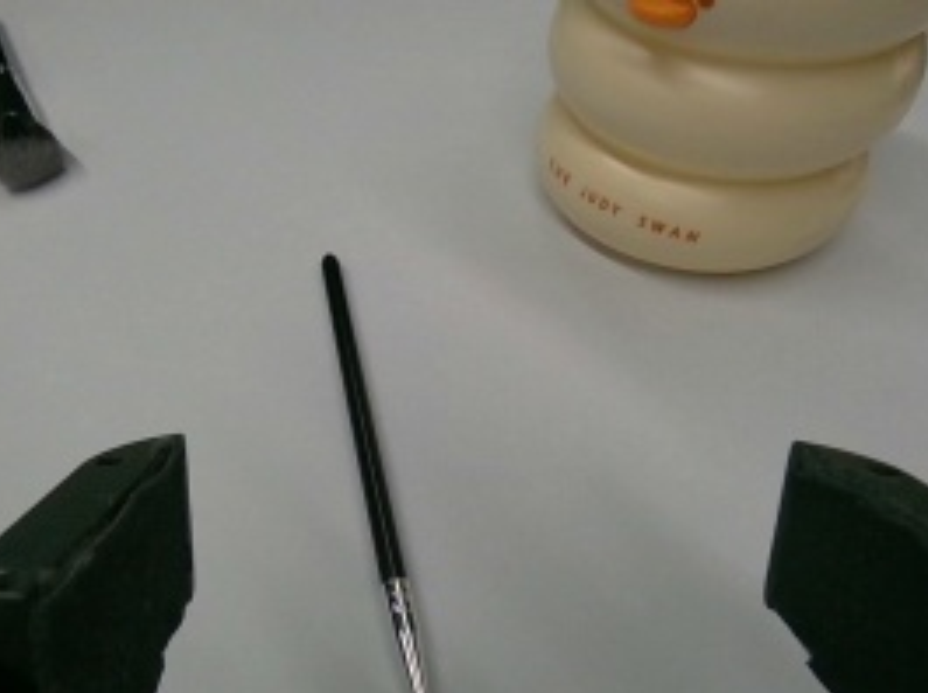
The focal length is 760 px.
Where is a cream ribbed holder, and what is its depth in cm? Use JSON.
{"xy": [730, 103], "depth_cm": 18.5}
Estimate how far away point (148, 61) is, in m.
0.332
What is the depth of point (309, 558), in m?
0.176
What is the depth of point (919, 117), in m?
0.284
